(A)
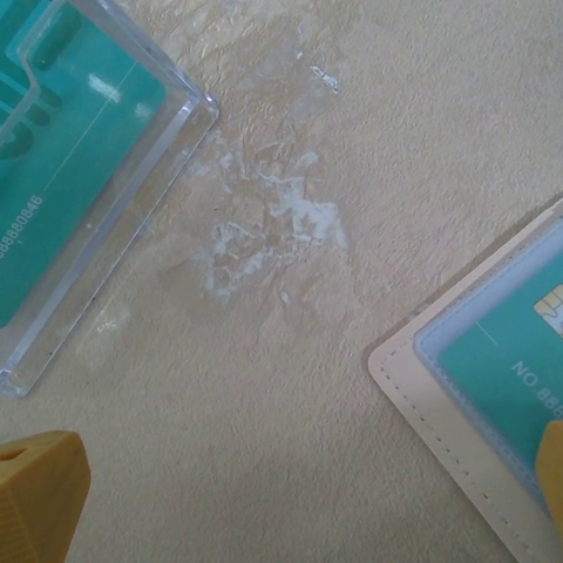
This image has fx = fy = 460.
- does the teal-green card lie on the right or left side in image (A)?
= left
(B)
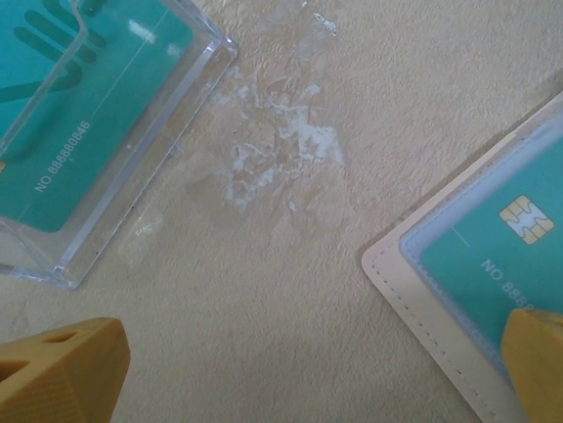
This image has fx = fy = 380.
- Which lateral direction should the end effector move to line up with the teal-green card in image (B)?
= left
